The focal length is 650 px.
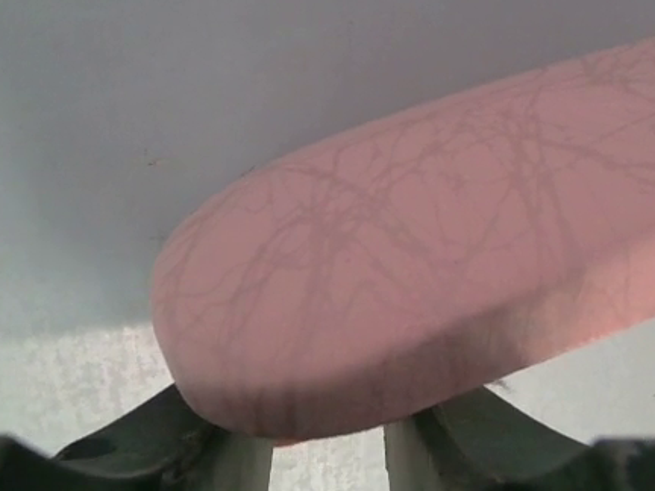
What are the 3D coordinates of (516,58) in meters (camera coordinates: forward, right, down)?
(0.150, 0.044, -0.043)

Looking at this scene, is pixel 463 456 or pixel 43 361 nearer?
pixel 463 456

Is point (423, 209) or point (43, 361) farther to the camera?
point (43, 361)

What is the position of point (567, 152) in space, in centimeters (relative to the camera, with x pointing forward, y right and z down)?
(8.7, 3.2, -1.3)

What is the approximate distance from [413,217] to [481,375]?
0.02m

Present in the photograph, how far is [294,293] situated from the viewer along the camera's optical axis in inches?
3.25

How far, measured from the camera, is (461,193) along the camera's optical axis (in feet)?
0.28

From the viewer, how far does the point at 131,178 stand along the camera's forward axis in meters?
0.13

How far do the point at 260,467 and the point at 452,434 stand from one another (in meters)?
0.04

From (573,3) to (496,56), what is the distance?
0.02m

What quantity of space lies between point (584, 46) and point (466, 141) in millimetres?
82

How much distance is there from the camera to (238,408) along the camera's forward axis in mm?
80

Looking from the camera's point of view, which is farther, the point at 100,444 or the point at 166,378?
the point at 166,378

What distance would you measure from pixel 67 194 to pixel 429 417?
85 mm

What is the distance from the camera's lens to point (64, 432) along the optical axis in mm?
152

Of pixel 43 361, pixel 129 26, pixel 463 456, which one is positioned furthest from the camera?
pixel 43 361

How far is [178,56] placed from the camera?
0.12m

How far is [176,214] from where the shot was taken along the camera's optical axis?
0.14 meters

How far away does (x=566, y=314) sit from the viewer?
76 mm

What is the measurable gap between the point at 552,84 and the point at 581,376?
0.13 meters

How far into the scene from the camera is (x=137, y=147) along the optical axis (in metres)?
0.13

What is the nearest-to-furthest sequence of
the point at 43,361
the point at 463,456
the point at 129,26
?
the point at 463,456, the point at 129,26, the point at 43,361

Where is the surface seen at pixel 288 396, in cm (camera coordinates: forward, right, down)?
(7.8, -0.5, 1.8)
